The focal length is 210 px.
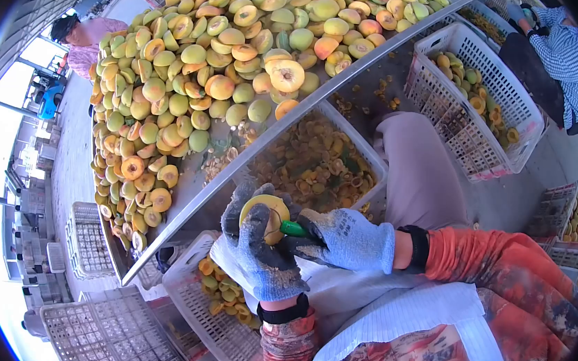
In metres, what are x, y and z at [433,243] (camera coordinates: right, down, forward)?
(0.170, 0.074, 0.201)

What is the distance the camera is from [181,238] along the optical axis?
0.654 metres

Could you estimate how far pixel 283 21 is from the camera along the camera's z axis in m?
0.423

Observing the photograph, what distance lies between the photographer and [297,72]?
0.402 metres

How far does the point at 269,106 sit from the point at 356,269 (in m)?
0.390

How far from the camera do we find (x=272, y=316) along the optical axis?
0.230m

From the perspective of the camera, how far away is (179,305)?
0.661 meters

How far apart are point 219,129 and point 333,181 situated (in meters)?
0.345

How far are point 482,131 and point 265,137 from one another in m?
0.642

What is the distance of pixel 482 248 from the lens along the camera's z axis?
16.4 cm

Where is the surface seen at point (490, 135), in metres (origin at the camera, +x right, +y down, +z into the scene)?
(0.588, -0.135, 0.397)

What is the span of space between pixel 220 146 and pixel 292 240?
0.345 m

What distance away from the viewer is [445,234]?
7.98 inches

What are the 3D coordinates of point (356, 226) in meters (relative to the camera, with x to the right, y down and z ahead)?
(0.079, 0.053, 0.236)

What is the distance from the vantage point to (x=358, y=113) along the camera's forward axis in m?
0.827

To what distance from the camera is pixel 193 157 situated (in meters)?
0.529
